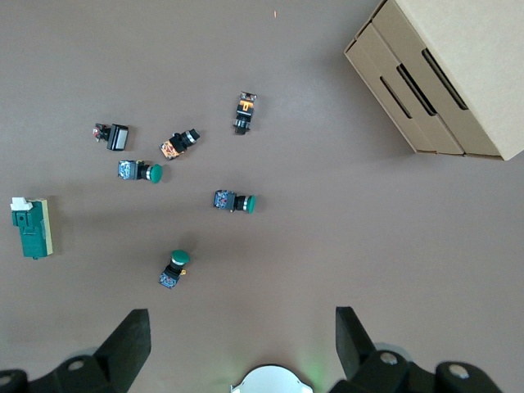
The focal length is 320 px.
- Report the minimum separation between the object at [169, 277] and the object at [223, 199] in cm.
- Around 12.0cm.
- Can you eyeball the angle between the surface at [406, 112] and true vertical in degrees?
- Around 1°.
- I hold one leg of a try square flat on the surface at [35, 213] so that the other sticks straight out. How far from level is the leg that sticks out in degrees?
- Around 11°.
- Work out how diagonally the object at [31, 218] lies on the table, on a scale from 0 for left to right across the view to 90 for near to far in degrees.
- Around 89°.
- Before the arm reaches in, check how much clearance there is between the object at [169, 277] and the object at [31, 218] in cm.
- Around 24.1cm.
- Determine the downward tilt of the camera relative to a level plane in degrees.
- Around 80°.
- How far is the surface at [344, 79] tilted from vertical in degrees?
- Around 90°.
